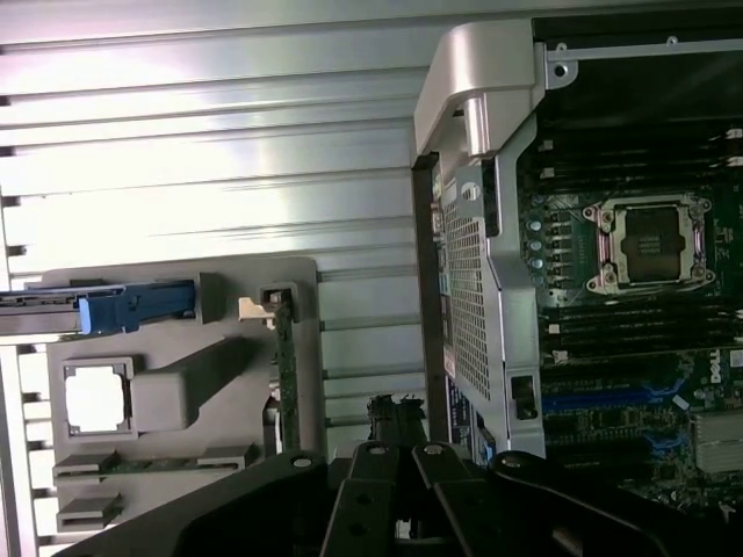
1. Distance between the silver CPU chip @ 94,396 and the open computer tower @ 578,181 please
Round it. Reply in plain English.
A string stretched from the silver CPU chip @ 94,396 to the open computer tower @ 578,181 would measure 0.41 m.
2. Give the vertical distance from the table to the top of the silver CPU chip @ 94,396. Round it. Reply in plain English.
Measured up from the table, the highest point of the silver CPU chip @ 94,396 is at 0.02 m.
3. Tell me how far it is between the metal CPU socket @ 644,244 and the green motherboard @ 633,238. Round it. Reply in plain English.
The segment joining the metal CPU socket @ 644,244 and the green motherboard @ 633,238 has a length of 0.01 m.
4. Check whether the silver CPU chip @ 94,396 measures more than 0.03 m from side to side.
yes
